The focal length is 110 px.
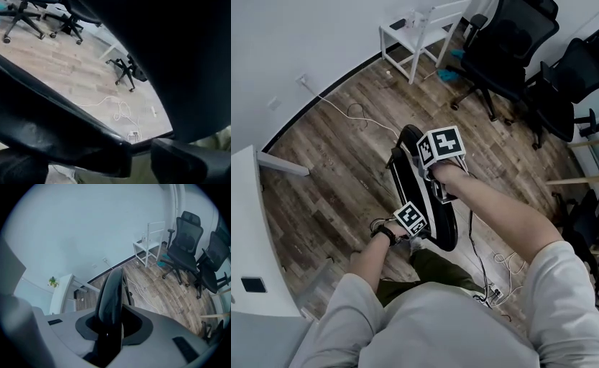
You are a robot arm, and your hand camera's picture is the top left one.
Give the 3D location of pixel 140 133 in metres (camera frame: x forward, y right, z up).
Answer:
(1.586, 0.390, -0.637)

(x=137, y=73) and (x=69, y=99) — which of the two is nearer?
(x=69, y=99)

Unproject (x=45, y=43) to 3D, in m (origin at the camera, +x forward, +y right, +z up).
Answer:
(0.986, -0.780, 0.557)

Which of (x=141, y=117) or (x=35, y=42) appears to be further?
(x=141, y=117)

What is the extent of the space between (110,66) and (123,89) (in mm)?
470

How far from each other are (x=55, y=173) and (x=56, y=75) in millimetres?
852

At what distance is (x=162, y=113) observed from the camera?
2770mm

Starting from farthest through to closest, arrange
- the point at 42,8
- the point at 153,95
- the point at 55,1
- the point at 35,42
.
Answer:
the point at 153,95
the point at 42,8
the point at 35,42
the point at 55,1

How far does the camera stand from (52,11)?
50.78 inches

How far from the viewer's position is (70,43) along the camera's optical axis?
1.322 m

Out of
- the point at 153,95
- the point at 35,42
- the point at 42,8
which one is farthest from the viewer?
the point at 153,95

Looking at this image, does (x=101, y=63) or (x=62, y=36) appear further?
(x=101, y=63)

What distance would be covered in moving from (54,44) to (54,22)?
0.529m

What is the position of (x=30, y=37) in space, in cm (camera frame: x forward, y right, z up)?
(85.8, -89.9, 59.3)

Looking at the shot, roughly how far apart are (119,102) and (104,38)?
1.503 meters

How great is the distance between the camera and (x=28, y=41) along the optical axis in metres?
0.825

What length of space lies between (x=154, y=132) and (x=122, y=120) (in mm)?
958

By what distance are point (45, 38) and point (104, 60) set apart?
1007mm

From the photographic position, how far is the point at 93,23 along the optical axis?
4.045ft

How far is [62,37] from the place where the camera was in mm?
1246

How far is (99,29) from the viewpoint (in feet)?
6.572

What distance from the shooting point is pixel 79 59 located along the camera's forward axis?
4.296ft

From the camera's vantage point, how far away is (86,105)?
1072 millimetres
